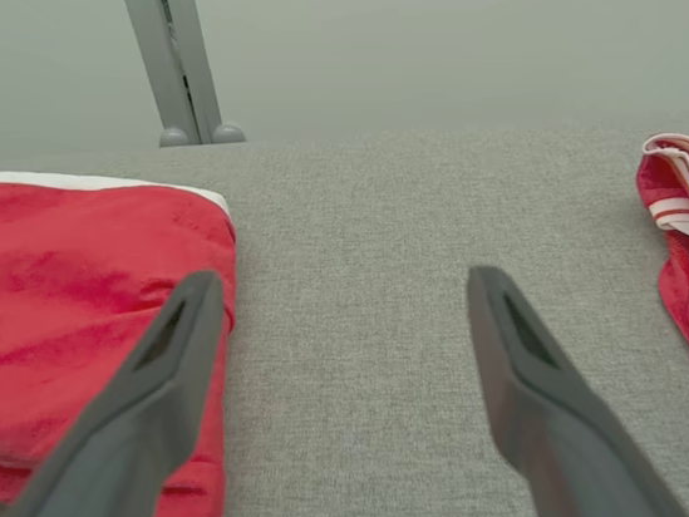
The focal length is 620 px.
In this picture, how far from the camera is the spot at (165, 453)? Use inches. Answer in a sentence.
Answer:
Along the camera's viewing axis, the spot at (165, 453) is 3.2 inches out.
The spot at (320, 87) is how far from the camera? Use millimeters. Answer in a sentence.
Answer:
Relative to the camera, the spot at (320, 87) sits at a depth of 741 millimeters.
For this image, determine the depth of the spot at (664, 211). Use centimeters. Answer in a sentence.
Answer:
From the lens, the spot at (664, 211) is about 30.3 centimeters away.
